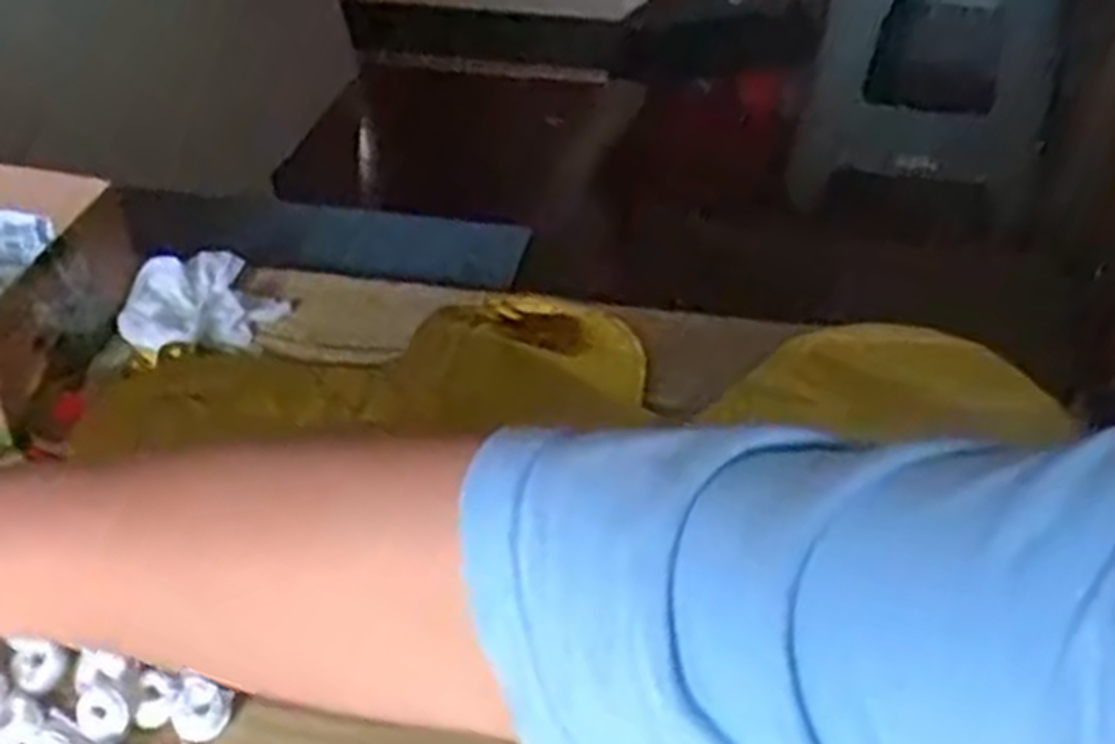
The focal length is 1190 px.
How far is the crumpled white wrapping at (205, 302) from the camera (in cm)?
59.6
